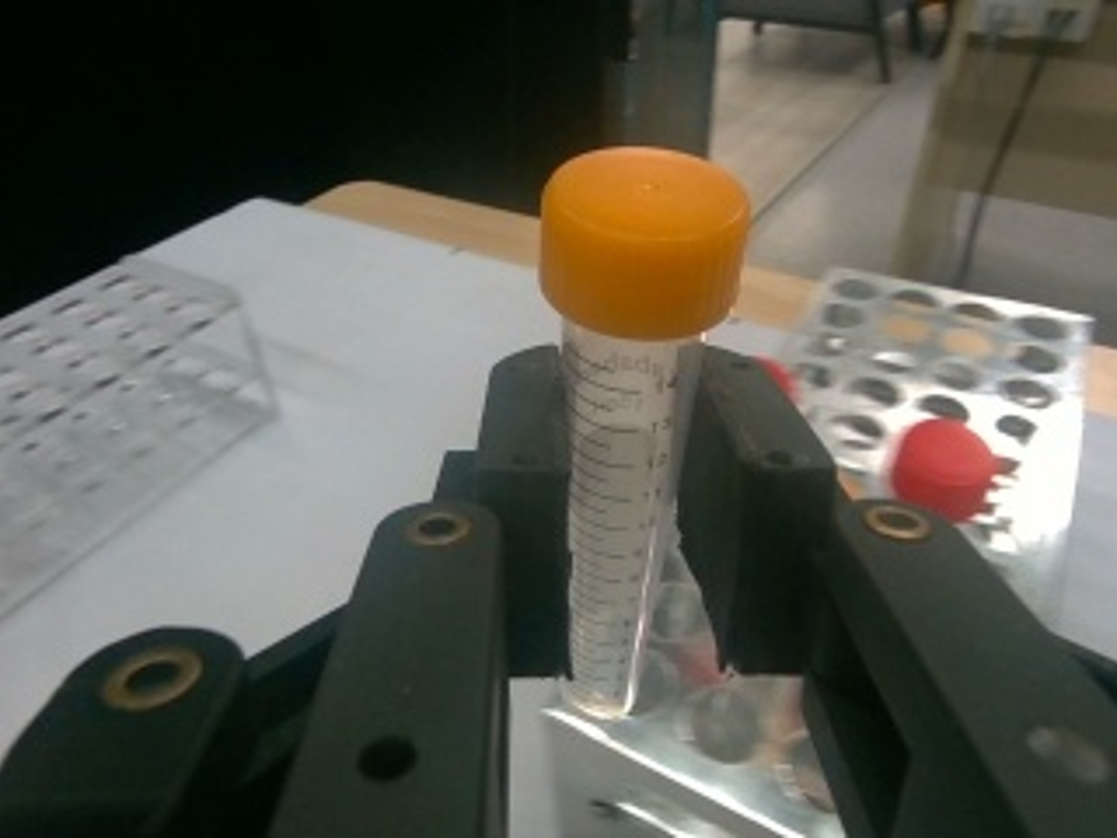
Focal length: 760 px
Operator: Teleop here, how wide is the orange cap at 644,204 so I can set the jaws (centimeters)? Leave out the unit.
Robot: 1.8
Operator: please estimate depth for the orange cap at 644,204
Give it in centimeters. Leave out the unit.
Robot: 6.7
